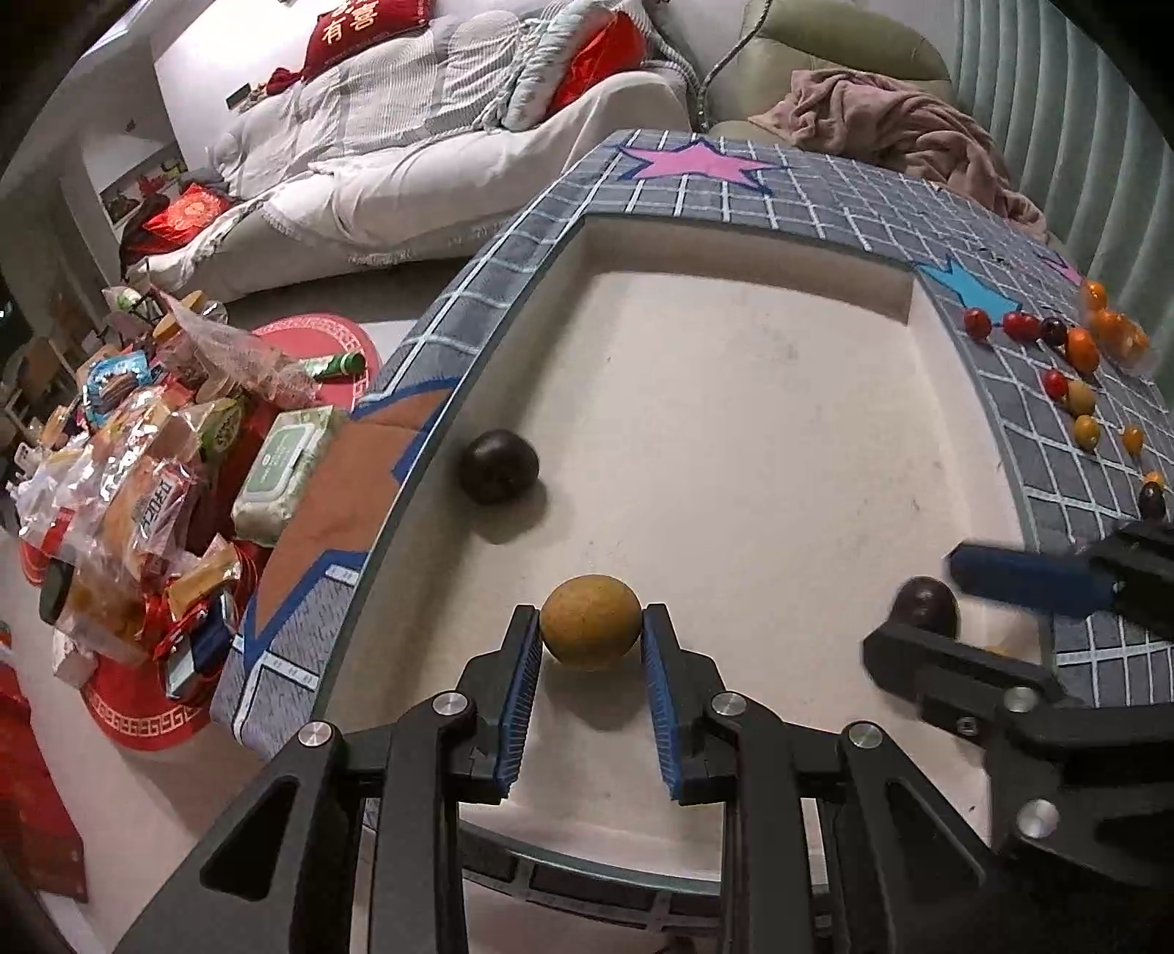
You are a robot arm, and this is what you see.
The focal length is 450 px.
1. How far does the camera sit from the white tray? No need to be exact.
18cm
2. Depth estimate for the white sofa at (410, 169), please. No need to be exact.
87cm
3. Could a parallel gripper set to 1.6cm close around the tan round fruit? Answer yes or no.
No
